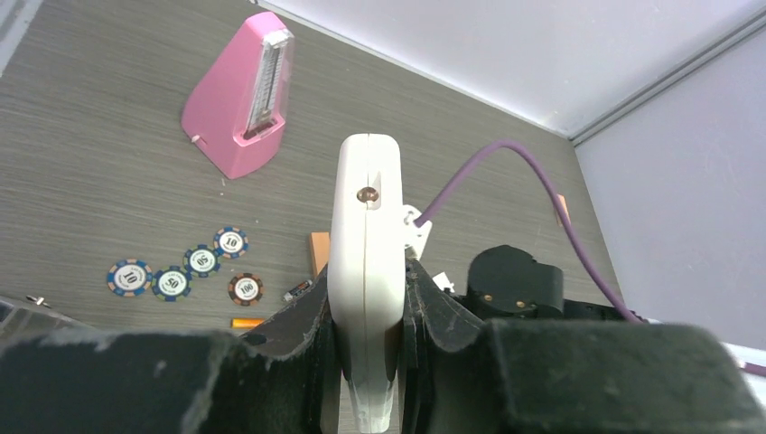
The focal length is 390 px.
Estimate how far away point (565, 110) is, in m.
1.00
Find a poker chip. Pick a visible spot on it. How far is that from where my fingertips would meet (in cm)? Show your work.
Where the fingertips would meet: at (374, 266), depth ≈ 14.9 cm
Poker chip: at (128, 278), depth ≈ 40.6 cm
Forward = object depth - fingertip depth = 40.6 - 14.9 = 25.7 cm
Right of the fingertips ≈ -26.4 cm
Down from the fingertips ≈ 4.5 cm
Total distance = √(forward² + right² + down²) = √(25.7² + (-26.4)² + 4.5²) = 37.1 cm
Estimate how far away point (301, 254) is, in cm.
51.8
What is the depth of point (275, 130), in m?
0.50
